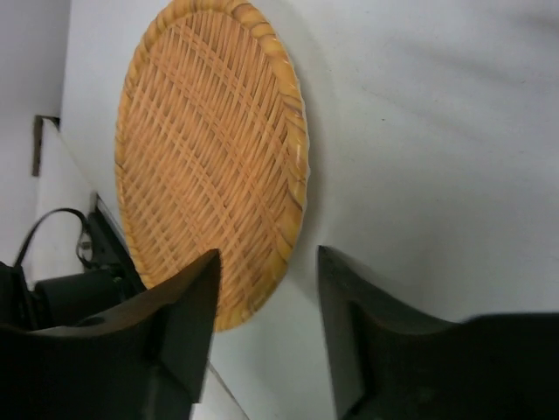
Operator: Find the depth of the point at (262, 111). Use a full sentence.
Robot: The range from the camera to the point at (262, 111) is 150 millimetres.
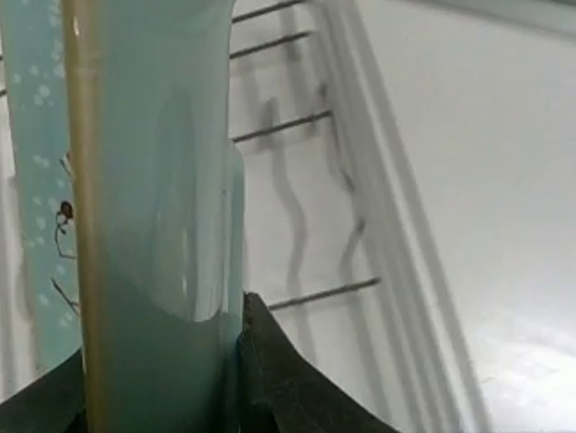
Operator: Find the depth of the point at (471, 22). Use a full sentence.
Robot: The range from the camera to the point at (471, 22) is 462 millimetres.
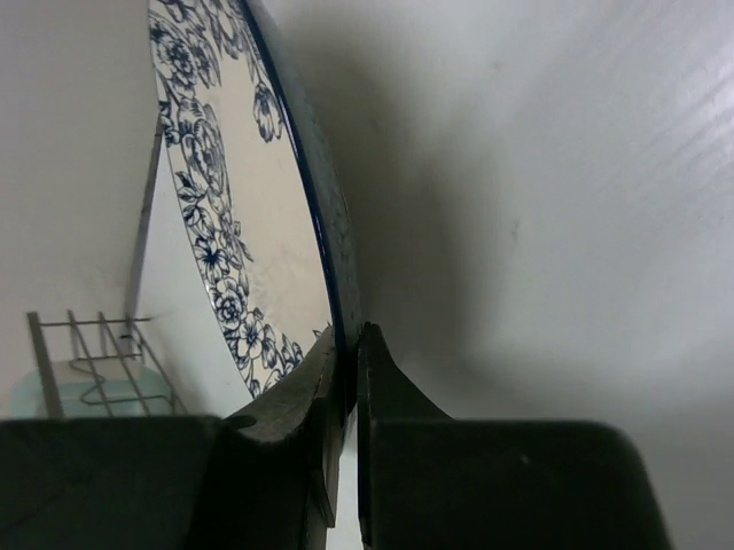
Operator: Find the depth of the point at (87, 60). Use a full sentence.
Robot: The range from the camera to the point at (87, 60) is 357 millimetres.
